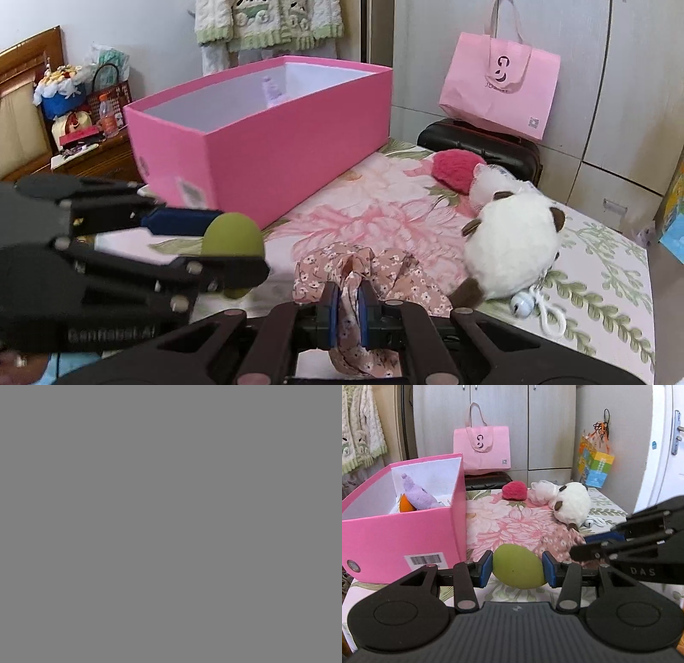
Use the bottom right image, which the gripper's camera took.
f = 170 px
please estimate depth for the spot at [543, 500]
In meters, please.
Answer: About 0.374 m.
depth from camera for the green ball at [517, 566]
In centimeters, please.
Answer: About 14.5 cm.
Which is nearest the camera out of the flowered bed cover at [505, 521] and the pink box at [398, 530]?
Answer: The pink box.
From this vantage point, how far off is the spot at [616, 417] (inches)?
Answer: About 24.9 in.
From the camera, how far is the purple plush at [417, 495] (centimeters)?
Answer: About 28.8 cm.
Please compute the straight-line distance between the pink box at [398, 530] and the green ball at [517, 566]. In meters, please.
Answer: About 0.127 m.
